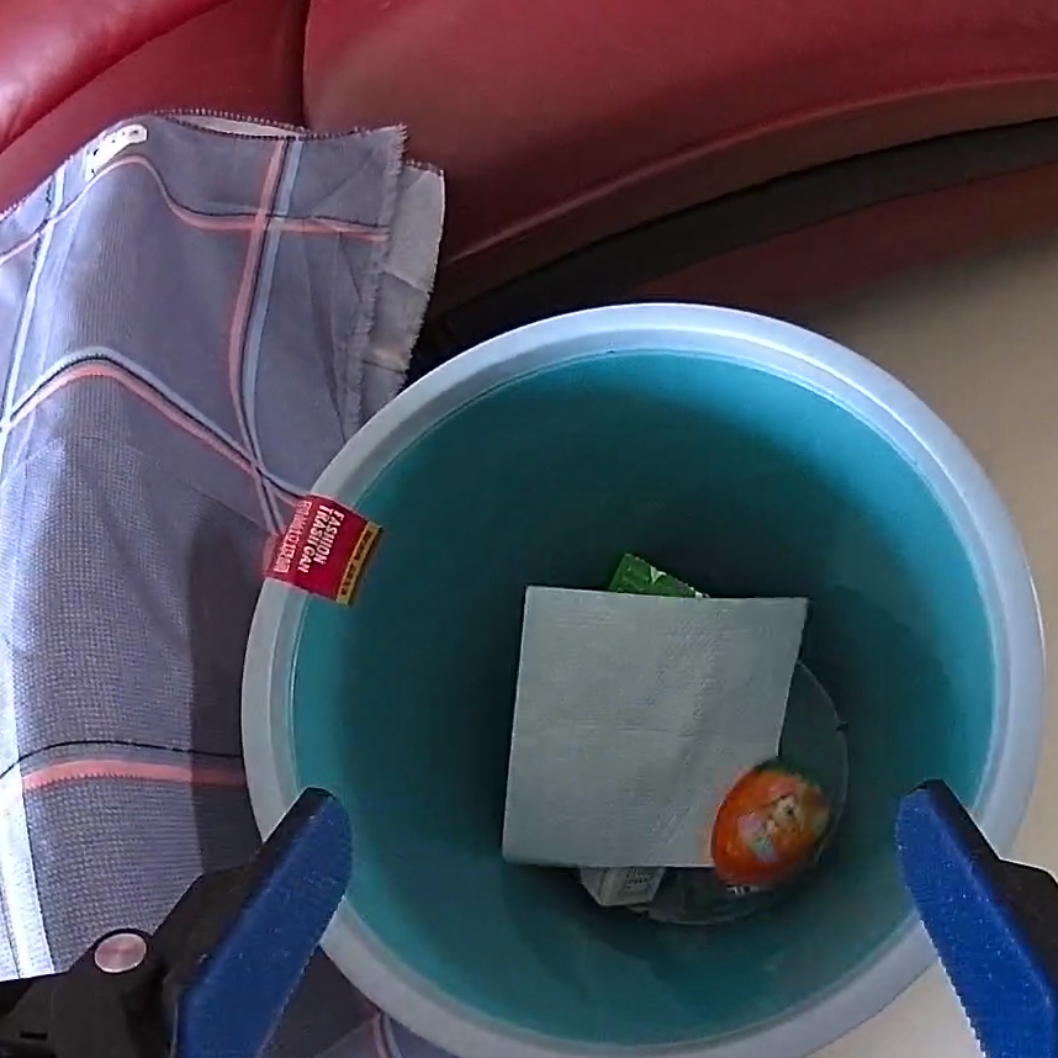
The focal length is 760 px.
- In the real world, how wide is the white paper sheet?
a) 11.8cm
b) 8.1cm
- a
- I want to know how far the plaid cloth at (58, 491) is from the orange round wrapper at (770, 824).
a) 61.0cm
b) 31.1cm
c) 119.6cm
d) 15.9cm
- b
- hey which is further back, the white paper sheet or the teal trash bin
a) the teal trash bin
b) the white paper sheet
- b
